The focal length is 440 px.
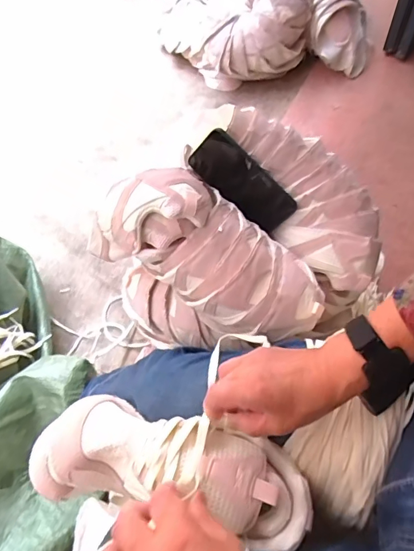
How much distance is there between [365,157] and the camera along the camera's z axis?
1198 mm

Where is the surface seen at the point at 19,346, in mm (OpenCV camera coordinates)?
(-345, 127, 871)

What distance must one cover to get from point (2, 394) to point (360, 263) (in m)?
0.610

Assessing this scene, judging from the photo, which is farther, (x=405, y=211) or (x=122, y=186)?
(x=405, y=211)

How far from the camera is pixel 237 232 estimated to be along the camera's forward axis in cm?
58.3

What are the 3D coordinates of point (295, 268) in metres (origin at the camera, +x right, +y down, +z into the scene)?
(0.122, -0.010, 0.594)

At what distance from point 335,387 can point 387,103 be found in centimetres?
118.9

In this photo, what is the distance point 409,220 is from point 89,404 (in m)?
0.923

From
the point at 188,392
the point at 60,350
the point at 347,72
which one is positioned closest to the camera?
the point at 188,392

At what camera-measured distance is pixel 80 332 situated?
101.1cm

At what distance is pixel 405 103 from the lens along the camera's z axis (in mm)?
1266

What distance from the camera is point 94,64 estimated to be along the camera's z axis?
62.02 inches

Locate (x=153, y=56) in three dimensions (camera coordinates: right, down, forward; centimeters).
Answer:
(-18.9, -77.7, 148.9)

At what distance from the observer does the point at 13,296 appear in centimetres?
88.7

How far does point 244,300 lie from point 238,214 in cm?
12.7

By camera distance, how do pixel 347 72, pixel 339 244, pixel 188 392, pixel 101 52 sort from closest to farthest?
pixel 188 392
pixel 339 244
pixel 347 72
pixel 101 52

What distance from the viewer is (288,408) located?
36.9 cm

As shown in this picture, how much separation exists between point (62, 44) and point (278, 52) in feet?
3.684

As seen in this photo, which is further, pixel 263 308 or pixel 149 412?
pixel 263 308

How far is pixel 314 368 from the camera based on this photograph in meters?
0.371

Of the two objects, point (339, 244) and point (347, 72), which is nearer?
point (339, 244)

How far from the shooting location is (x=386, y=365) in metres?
0.351

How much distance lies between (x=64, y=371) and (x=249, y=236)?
15.86 inches
